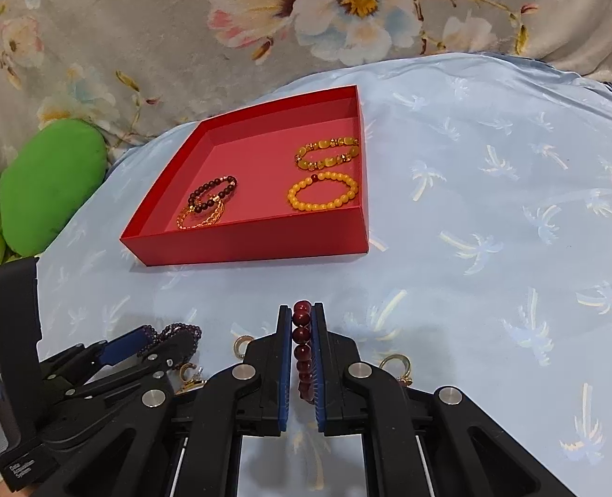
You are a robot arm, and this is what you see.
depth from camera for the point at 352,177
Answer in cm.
That's 28.6 cm.
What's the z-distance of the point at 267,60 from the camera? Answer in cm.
It's 46.1 cm away.
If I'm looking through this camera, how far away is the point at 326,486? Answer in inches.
Around 4.9 in.
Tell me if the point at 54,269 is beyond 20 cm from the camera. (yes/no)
Yes.
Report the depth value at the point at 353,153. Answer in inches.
The depth is 12.0 in.
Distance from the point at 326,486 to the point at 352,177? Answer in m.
Roughly 0.265 m.
